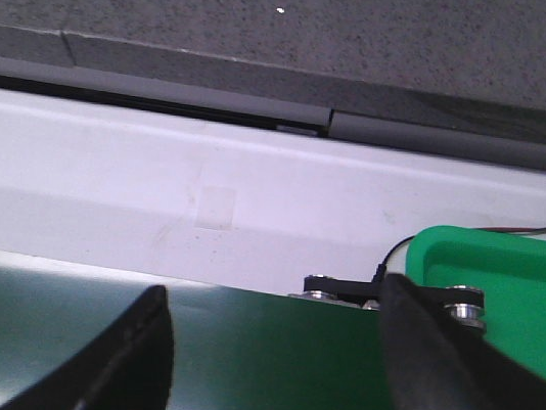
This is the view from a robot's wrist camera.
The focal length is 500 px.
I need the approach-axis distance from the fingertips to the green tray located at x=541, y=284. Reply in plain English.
Measured along the approach axis, the fingertips are short of the green tray located at x=541, y=284 by 25.9 cm.
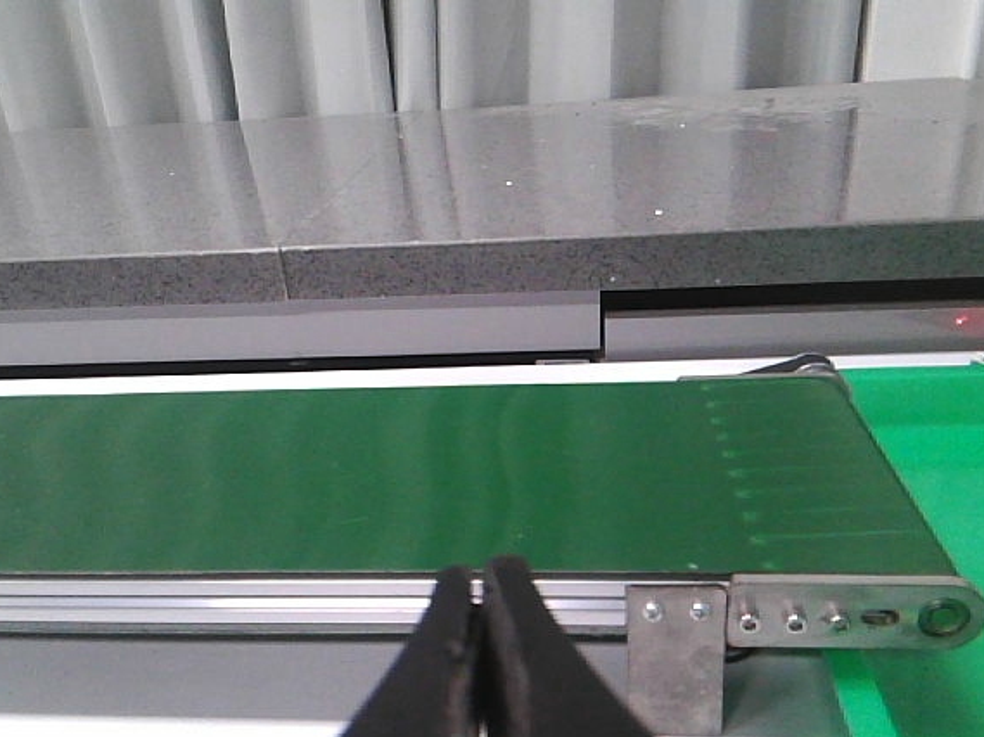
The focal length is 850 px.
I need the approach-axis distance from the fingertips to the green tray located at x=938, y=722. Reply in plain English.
Measured along the approach axis, the fingertips are short of the green tray located at x=938, y=722 by 15.3 cm.
